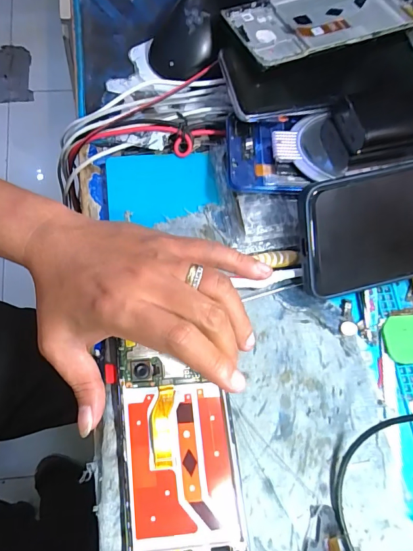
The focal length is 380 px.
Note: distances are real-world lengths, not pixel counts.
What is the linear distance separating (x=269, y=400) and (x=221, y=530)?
8.7 centimetres

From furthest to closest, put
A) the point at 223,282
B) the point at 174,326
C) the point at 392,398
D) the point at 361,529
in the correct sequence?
the point at 392,398
the point at 361,529
the point at 223,282
the point at 174,326

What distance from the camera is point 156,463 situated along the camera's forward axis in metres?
0.24

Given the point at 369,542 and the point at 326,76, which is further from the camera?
the point at 326,76

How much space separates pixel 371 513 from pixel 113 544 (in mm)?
166

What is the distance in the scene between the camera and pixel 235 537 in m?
0.23

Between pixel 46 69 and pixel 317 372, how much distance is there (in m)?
1.47

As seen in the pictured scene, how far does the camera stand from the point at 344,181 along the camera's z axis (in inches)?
10.60

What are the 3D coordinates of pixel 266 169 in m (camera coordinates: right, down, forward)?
(0.042, -0.080, 0.303)

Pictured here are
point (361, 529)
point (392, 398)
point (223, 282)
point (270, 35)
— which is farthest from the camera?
point (270, 35)

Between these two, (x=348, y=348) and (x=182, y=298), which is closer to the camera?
(x=182, y=298)

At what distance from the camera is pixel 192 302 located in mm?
216

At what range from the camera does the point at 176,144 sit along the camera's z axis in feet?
1.06

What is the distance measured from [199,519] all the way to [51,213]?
224mm

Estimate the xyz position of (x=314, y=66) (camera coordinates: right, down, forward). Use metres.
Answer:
(0.081, -0.166, 0.328)

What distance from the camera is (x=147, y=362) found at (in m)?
0.25

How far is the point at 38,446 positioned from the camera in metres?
0.90

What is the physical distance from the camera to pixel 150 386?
0.25 meters

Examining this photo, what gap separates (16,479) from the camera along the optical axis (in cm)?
87.7

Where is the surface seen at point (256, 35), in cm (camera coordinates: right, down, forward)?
(3.6, -19.6, 32.7)

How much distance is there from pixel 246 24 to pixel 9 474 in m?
1.04

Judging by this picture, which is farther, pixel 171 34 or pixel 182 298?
pixel 171 34

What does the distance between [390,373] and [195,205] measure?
0.19m
